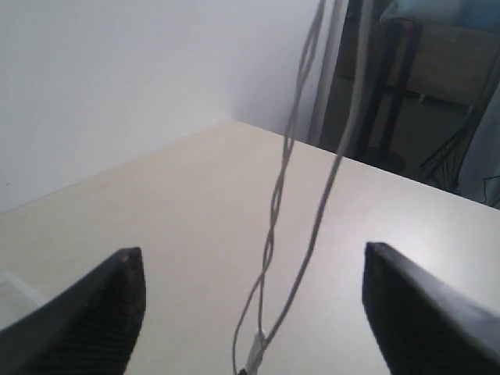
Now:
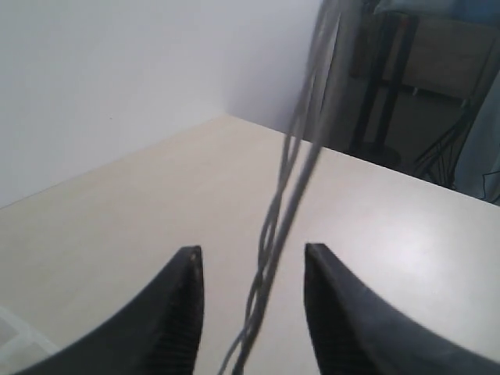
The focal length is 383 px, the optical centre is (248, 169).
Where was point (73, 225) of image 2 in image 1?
[91, 219]
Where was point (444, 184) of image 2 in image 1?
[448, 189]
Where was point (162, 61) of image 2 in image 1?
[173, 69]
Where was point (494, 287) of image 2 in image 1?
[479, 281]
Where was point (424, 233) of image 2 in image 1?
[416, 230]
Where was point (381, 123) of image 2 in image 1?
[386, 129]
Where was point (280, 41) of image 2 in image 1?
[284, 50]
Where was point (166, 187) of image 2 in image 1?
[175, 187]
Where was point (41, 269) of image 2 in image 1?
[64, 258]
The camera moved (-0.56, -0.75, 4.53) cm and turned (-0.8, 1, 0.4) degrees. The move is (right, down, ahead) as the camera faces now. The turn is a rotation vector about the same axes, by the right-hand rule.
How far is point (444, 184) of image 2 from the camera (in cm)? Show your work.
In image 1: (448, 189)
Lens distortion: small
With the camera's turn undone = (448, 189) rotated by (0.8, -1, -0.4) degrees = (440, 182)
Parallax in x = 440 - 444 = -4 px, too small to triangulate
Estimated depth ≈ 215.6 cm
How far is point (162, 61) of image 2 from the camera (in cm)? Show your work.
In image 1: (173, 69)
Lens distortion: small
With the camera's turn undone = (173, 69) rotated by (0.8, -1, -0.4) degrees = (165, 63)
Parallax in x = 165 - 162 = 3 px, too small to triangulate
Estimated depth ≈ 68.8 cm
